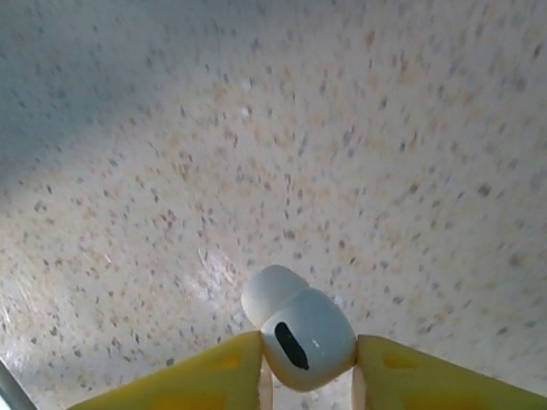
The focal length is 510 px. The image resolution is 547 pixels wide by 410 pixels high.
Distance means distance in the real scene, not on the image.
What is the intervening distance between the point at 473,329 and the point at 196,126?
13.0cm

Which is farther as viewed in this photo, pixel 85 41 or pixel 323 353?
pixel 85 41

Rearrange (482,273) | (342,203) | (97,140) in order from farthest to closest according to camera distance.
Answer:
(97,140), (342,203), (482,273)

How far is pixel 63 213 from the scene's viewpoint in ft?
0.784

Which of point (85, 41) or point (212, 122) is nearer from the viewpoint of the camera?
point (212, 122)

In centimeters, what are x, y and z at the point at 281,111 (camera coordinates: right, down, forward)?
(0.3, -3.6, 19.6)

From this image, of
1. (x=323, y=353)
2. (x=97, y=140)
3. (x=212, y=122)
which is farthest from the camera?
(x=97, y=140)

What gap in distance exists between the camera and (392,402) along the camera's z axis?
6.8 centimetres

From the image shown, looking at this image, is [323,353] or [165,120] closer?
[323,353]

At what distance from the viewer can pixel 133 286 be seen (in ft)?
0.721

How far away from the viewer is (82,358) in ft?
0.749

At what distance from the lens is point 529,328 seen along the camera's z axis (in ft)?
0.510

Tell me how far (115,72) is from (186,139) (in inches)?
2.03

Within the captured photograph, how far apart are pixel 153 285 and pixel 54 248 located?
0.058 metres

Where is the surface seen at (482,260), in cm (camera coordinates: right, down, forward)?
(6.7, 1.8, 16.2)

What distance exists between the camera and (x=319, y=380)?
8.0cm

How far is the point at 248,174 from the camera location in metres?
0.200

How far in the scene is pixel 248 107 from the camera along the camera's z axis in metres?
0.202

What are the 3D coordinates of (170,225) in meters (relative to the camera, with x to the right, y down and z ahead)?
(-0.042, 0.008, 0.214)

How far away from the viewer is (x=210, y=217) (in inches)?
8.10

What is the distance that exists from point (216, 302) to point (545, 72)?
0.470ft

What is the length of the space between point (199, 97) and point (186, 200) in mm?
43

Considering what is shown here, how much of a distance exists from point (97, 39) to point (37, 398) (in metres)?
0.164
